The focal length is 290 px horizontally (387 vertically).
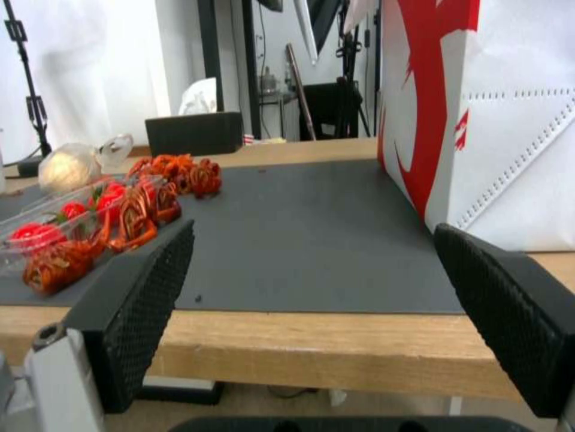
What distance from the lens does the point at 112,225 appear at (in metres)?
0.312

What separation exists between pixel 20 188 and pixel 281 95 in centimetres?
142.9

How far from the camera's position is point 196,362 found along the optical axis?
190mm

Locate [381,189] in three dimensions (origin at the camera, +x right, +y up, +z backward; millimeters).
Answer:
(128, 27, -401)

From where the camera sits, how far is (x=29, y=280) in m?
0.239

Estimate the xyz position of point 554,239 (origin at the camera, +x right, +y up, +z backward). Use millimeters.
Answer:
(214, -14, -233)

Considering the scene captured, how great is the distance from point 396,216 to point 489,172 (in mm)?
103

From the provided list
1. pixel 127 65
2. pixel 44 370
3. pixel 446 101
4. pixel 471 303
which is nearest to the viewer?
pixel 44 370

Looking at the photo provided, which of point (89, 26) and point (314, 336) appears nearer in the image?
point (314, 336)

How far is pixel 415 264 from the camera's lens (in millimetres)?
237

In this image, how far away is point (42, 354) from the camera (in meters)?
0.062

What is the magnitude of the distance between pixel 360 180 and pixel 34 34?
1.006 metres

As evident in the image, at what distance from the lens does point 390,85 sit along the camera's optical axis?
347 mm

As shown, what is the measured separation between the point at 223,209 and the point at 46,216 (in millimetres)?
206

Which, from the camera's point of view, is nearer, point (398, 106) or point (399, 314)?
point (399, 314)

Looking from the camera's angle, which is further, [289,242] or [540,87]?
[289,242]

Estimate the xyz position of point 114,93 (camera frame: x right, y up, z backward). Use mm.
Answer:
(-496, 264, -831)

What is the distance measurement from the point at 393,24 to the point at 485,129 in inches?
6.02

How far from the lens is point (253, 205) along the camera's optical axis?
39.3 centimetres

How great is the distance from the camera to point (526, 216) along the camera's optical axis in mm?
231

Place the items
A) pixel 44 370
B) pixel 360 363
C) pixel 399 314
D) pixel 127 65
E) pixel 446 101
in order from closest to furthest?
pixel 44 370 → pixel 360 363 → pixel 399 314 → pixel 446 101 → pixel 127 65

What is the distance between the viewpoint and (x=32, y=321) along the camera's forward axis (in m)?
0.224

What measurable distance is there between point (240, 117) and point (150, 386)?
0.906 m
